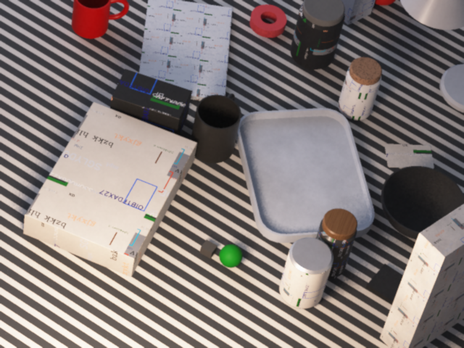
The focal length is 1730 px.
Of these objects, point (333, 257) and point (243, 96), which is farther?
point (243, 96)

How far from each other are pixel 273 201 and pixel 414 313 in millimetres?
383

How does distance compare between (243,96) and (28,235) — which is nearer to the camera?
(28,235)

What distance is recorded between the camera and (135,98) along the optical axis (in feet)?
9.985

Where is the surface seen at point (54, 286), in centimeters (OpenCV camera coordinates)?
(-29.4, 18.7, 286.6)

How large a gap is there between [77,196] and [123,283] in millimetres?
168

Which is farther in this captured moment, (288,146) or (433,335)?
(288,146)

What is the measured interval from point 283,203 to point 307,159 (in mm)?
113

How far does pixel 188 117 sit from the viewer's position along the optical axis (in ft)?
10.280

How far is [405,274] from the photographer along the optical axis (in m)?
2.743

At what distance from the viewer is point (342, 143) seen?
314.0 cm

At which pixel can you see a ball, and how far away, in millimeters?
[230, 256], 2910 millimeters

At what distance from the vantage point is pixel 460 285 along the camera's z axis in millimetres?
2794

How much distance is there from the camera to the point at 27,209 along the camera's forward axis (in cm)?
295.5

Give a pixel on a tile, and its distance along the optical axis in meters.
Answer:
(386, 283), 2.951 meters

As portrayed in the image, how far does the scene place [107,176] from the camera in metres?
2.955

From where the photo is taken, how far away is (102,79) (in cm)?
316.0

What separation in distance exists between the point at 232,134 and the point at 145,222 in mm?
244

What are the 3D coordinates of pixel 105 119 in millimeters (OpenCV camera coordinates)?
(-222, -95, 3031)
